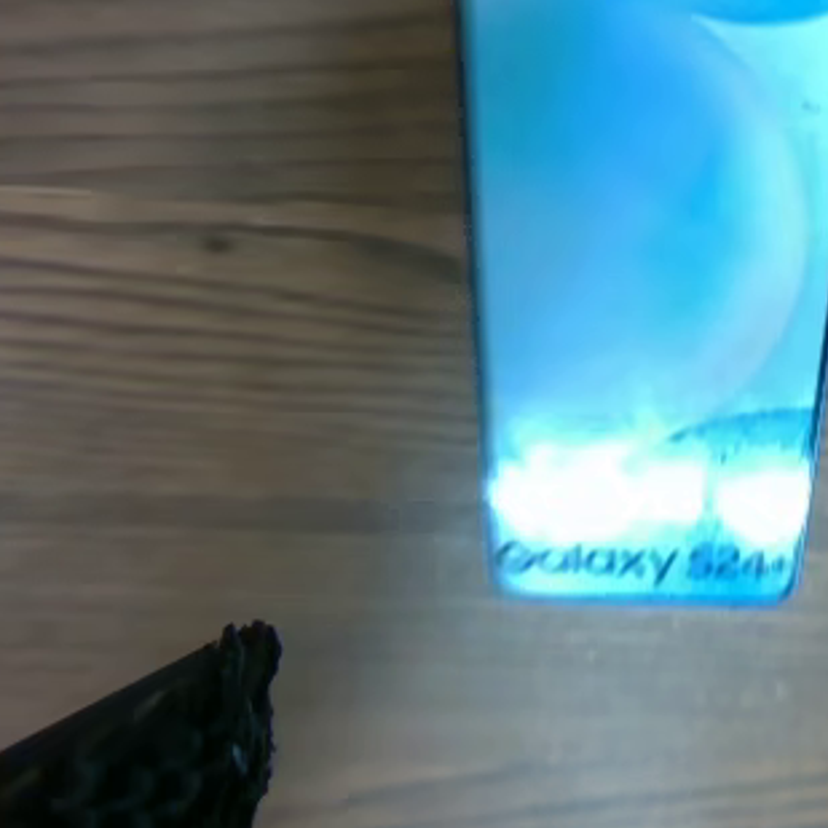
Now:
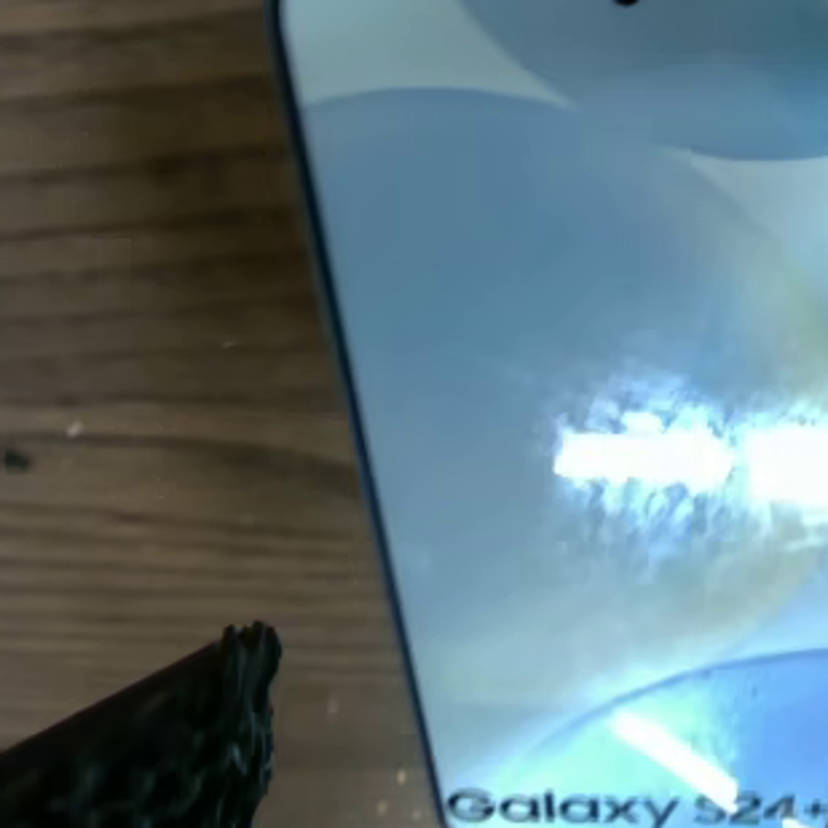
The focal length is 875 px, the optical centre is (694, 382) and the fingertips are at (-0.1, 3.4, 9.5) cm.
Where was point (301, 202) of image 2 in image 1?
[452, 58]
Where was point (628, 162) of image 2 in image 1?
[668, 27]
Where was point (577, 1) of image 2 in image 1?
out of view
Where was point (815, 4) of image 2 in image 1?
out of view
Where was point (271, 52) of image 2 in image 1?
out of view
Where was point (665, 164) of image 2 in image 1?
[691, 28]
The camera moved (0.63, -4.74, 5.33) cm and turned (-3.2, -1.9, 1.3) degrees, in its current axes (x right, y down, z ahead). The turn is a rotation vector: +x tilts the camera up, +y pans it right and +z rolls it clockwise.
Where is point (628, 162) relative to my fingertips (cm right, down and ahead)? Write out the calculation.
Match in image 1: (668, 27)
Lens distortion: small
With the camera's turn undone = (668, 27) rotated by (3.2, 1.9, -1.3) degrees = (688, -31)
Parallax in y = -31 − 162 = -193 px
Pixels from centre = -31 − 382 = -413 px
Depth = (focal length × move down − pixels from centre × move ahead) ÷ parallax = (875 × (-4.74) − (-413) × 5.33) ÷ (-193) = (-4147.5 − (-2201.29)) ÷ (-193) = -1946.21 ÷ (-193) = 10.1 cm
Right of the camera = (x − centre x) × depth ÷ focal length = (628 − 694) × 10.1 ÷ 875 = -0.8 cm
Down from the camera = (y − centre y) × depth ÷ focal length = (162 − 382) × 10.1 ÷ 875 = -2.5 cm
From the fingertips = (right, down, depth) − fingertips = (-0.8, -2.5, 10.1) − (-0.1, 3.4, 9.5) = (-0.7, -5.9, 0.6) cm
Between the fingers? no
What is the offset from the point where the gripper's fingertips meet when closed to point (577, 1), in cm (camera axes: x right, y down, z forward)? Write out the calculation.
Match in image 1: out of view, so can't triangulate
Depth ≈ 8.6 cm
Right of the camera = (x − centre x) × depth ÷ focal length = (577 − 694) × 8.6 ÷ 875 = -1.1 cm
Down from the camera = (y − centre y) × depth ÷ focal length = (1 − 382) × 8.6 ÷ 875 = -3.7 cm
From the fingertips = (right, down, depth) − fingertips = (-1.1, -3.7, 8.6) − (-0.1, 3.4, 9.5) = (-1.0, -7.1, -0.9) cm
Between the fingers? no
